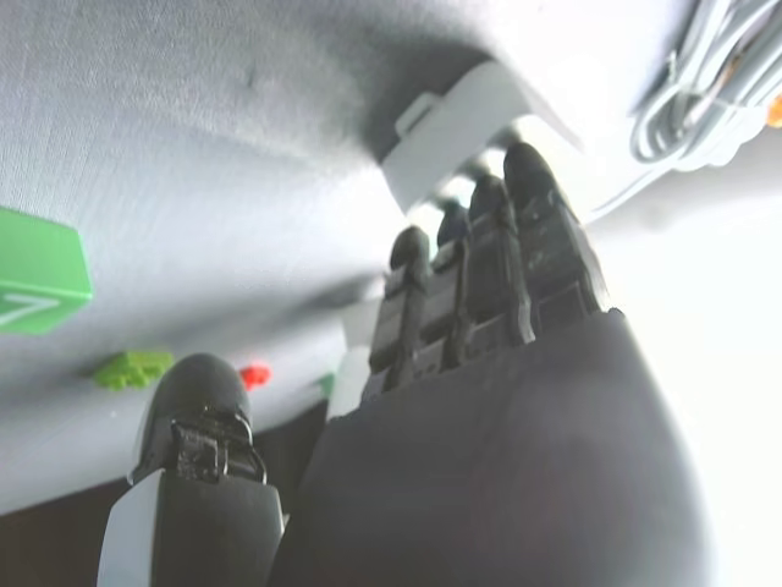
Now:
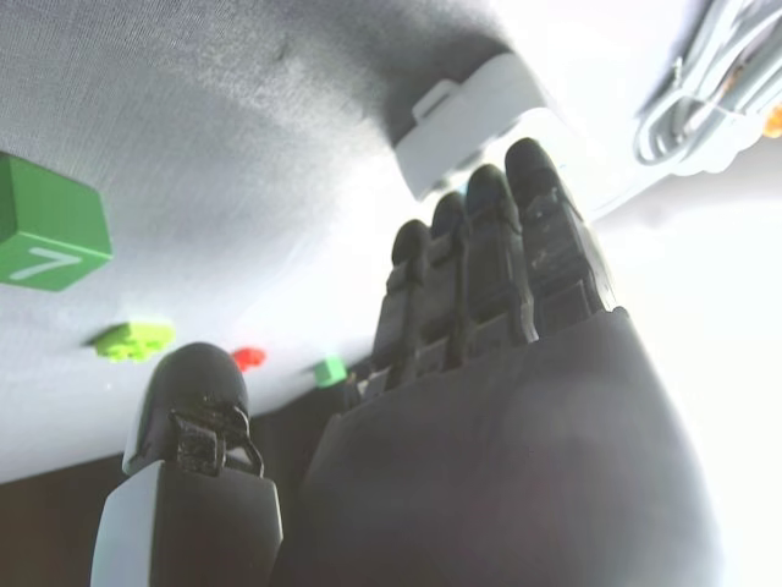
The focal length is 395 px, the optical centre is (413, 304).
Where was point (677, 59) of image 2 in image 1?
[671, 53]
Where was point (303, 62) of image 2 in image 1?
[274, 87]
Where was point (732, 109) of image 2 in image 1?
[732, 101]
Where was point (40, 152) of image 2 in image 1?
[12, 196]
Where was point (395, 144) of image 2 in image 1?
[380, 161]
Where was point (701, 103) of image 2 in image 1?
[700, 96]
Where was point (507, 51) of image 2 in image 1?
[489, 60]
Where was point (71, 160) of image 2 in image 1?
[45, 202]
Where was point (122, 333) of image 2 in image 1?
[120, 362]
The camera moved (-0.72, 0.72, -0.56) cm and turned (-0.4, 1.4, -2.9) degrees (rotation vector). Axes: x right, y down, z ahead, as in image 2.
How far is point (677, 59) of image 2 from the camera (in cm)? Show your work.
In image 1: (671, 53)
Lens distortion: small
Corrected for the turn = (671, 53) rotated by (0.4, -1.4, 2.9) degrees = (671, 66)
Disparity in y = 66 - 59 = 7 px, too small to triangulate
Depth by eye ≈ 20.2 cm
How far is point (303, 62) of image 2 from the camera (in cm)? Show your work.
In image 1: (274, 87)
Lens distortion: small
Corrected for the turn = (274, 87) rotated by (0.4, -1.4, 2.9) degrees = (274, 74)
Disparity in x = 274 - 303 = -29 px
Pixels from centre = 274 - 413 = -139 px
Depth = (focal length × move right - pixels from centre × move ahead) / disparity = (395 × (-0.72) - (-139) × (-0.56)) / (-29) = (-284.4 - 77.84) / (-29) = -362.24 / (-29) = 12.5 cm
